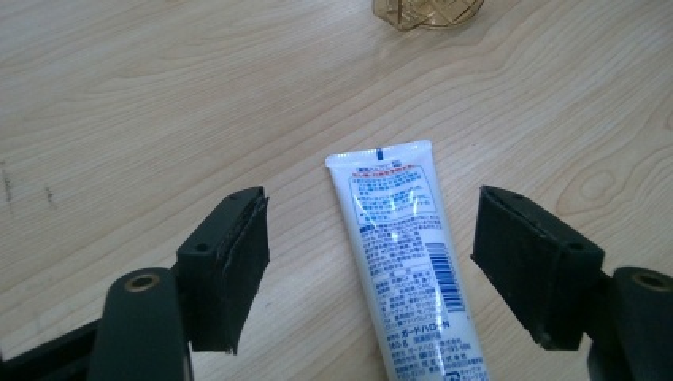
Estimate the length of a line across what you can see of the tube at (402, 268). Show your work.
Real size ~ 4.3 cm
Opposite edges: (362, 279), (453, 256)
Apparent size = sqrt((453 - 362)**2 + (279 - 256)**2) = 94 px
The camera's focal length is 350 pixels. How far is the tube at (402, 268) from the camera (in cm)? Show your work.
Depth = focal length * real size / apparent size = 350 * 4.3 / 94 = 16.0 cm
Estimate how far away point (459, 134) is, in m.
0.21
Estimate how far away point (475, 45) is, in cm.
23.8
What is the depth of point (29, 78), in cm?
23.3
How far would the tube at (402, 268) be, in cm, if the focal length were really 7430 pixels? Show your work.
Depth = focal length * real size / apparent size = 7430 * 4.3 / 94 = 339.9 cm
